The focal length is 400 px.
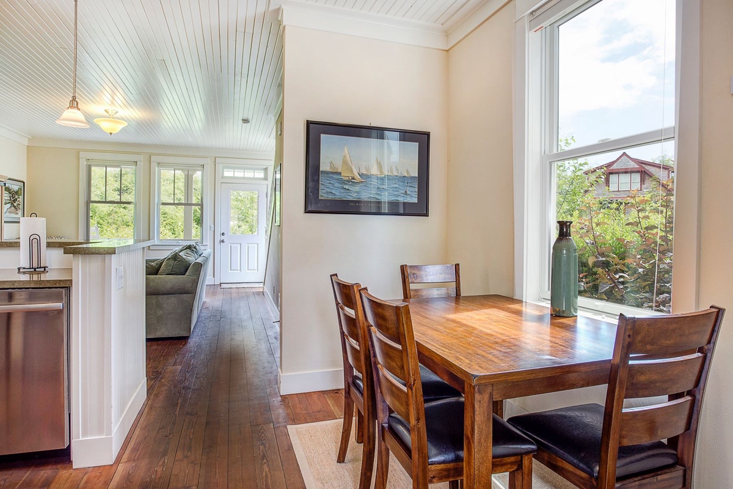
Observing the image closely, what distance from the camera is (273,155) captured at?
8.13 m

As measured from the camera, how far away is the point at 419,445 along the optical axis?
1.17 m

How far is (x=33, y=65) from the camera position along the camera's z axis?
12.4ft

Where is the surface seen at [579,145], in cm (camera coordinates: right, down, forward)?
(109, -50, 206)

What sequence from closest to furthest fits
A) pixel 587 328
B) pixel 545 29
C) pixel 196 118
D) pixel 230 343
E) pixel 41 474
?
pixel 587 328 < pixel 41 474 < pixel 545 29 < pixel 230 343 < pixel 196 118

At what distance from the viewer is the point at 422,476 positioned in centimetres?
115

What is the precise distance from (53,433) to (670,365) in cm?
248

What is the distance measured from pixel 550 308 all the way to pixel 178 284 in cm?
357

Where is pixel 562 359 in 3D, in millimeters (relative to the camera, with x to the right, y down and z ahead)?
(561, 328, 1153)

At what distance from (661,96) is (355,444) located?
2.13 m

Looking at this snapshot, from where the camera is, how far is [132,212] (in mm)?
7324

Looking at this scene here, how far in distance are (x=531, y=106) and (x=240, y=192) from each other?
6.54 meters

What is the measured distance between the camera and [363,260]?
2992 millimetres

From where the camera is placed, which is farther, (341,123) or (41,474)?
(341,123)

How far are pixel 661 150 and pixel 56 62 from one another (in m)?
4.73

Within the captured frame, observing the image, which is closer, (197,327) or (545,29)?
(545,29)

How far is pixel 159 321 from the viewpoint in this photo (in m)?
4.06

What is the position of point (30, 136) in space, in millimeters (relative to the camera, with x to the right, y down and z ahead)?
(-5598, -1798, 6707)

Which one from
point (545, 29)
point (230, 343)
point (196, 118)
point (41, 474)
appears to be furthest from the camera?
point (196, 118)

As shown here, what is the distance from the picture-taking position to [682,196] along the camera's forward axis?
4.90ft

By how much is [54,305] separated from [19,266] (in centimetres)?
62

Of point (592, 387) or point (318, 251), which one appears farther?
point (318, 251)

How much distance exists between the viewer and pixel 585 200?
2025 mm
